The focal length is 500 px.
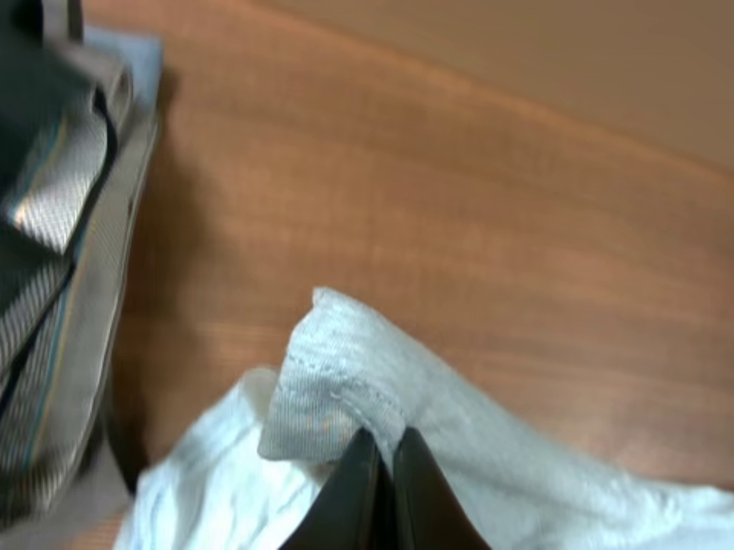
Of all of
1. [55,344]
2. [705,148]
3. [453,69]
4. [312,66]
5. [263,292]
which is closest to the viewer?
[55,344]

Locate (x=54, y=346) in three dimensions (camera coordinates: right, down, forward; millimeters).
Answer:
(-132, 30, 216)

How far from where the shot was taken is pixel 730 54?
34.8 cm

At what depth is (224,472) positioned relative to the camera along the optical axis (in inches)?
9.67

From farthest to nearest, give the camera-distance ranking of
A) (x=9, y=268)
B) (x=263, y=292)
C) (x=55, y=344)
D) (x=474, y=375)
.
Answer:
1. (x=474, y=375)
2. (x=263, y=292)
3. (x=55, y=344)
4. (x=9, y=268)

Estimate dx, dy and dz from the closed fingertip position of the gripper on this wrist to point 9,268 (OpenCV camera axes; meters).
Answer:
(-0.120, -0.036, 0.071)

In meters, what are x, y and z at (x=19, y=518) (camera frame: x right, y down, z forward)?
(-0.129, 0.091, 0.190)

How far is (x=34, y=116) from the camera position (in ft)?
0.612

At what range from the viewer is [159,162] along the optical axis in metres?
0.308

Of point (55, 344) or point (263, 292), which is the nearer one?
point (55, 344)

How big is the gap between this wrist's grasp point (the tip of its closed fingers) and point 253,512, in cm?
18.1

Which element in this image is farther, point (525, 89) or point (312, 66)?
point (525, 89)

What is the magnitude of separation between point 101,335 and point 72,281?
26 mm

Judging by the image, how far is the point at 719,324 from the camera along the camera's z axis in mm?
417

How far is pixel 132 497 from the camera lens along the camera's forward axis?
0.248 metres

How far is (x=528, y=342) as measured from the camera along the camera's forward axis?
34.9cm

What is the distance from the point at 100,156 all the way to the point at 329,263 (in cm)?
15.1

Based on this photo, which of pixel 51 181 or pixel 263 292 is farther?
pixel 263 292

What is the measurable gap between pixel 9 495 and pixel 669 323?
44.1 cm

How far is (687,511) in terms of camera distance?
0.344 m

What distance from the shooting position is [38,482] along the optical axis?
0.202m

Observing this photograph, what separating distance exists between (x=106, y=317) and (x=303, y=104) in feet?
0.665

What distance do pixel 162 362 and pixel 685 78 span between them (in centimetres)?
42.9

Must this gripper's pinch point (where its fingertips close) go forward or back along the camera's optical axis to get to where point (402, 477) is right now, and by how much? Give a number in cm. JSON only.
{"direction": "back", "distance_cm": 2.3}

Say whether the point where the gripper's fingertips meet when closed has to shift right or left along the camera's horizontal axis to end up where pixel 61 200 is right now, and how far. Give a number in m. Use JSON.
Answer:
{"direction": "left", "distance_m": 0.120}

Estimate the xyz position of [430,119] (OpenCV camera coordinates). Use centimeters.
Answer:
(5.0, -12.1, 38.5)

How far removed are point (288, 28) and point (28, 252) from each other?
0.887 ft
